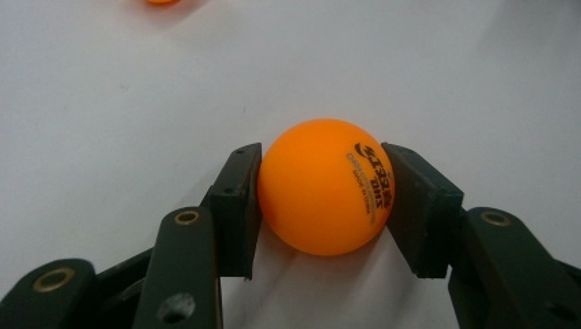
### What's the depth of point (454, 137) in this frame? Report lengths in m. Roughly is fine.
0.12 m.

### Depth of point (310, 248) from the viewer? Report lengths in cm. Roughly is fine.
7 cm.

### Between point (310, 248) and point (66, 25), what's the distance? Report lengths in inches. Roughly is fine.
7 in.

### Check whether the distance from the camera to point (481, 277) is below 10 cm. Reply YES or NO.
YES.

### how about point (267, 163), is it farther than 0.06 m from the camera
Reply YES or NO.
YES.

